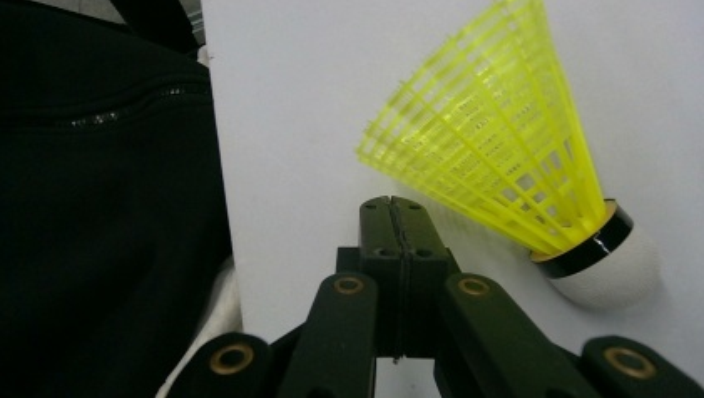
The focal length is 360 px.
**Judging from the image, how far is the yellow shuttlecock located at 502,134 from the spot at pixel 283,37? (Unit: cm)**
They're about 12.4 cm apart.

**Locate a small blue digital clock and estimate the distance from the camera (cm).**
This photo doesn't show any small blue digital clock.

